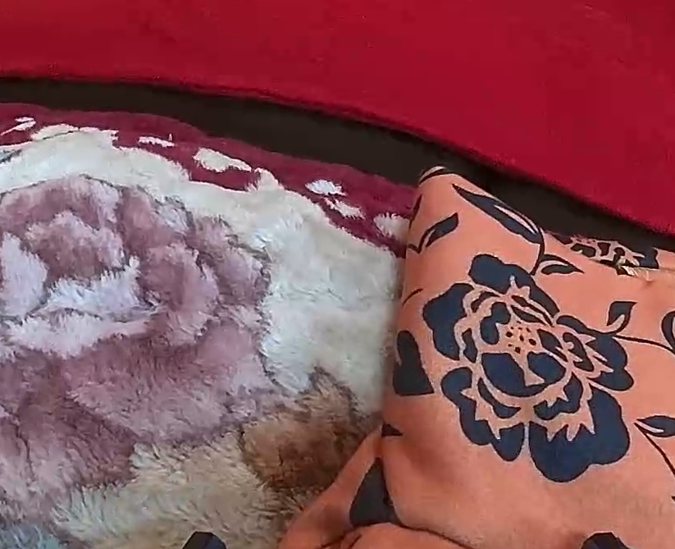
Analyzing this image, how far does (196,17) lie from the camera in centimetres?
27.8

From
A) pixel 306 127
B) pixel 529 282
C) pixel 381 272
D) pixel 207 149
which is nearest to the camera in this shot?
pixel 529 282

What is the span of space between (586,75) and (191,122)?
0.751 ft

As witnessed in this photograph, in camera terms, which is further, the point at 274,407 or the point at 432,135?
the point at 432,135

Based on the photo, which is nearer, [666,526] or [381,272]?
[666,526]

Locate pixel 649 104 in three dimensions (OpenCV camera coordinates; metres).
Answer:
(0.181, -0.116, 0.254)

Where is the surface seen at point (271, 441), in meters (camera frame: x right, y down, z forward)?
(-0.017, 0.041, 0.119)

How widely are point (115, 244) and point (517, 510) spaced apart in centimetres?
13.8

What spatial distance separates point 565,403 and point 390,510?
5.1 centimetres

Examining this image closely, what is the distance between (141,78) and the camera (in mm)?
284

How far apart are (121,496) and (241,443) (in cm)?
3.3

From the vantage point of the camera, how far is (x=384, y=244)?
19.2 cm

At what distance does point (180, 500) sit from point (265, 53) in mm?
253

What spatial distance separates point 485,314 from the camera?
0.421 feet

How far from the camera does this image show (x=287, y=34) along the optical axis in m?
0.276

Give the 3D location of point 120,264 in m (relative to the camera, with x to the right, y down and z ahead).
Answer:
(-0.067, -0.006, 0.147)

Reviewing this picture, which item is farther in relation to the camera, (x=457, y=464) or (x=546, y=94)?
(x=546, y=94)

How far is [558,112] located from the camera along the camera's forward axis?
0.863ft

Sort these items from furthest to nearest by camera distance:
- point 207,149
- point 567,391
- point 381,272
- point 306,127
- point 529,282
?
1. point 306,127
2. point 207,149
3. point 381,272
4. point 529,282
5. point 567,391

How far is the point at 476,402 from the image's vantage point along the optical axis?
0.358 feet

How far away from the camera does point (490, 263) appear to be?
144 mm

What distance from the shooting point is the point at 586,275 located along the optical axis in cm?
15.7

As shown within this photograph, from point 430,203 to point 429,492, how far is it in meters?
0.099
